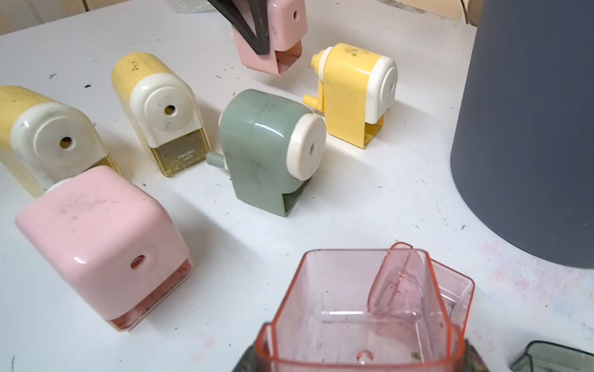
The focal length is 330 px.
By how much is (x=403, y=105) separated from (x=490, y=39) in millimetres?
195

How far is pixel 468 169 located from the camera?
26.4 centimetres

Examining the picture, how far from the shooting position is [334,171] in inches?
12.98

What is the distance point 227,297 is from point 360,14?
0.54 m

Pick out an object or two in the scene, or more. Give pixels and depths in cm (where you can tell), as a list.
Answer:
- pink pencil sharpener [281,16]: 32.3 cm
- clear pink tray [360,352]

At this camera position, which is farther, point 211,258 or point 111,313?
point 211,258

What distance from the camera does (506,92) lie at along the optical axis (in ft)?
0.64

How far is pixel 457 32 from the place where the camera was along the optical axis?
21.25 inches

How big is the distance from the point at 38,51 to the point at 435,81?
555 mm

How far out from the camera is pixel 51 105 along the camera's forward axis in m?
0.28

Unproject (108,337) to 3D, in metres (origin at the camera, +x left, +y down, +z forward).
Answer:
(0.119, 0.092, 0.248)

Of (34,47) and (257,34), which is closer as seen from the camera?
(257,34)

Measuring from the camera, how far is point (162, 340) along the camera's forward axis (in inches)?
9.51

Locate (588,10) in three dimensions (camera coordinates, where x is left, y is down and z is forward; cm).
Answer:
(-14.2, -8.1, 13.8)

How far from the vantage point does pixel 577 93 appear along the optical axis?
15.9cm

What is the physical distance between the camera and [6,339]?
25.7cm

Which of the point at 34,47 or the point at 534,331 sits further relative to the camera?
the point at 34,47

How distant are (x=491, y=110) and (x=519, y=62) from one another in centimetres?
3.9
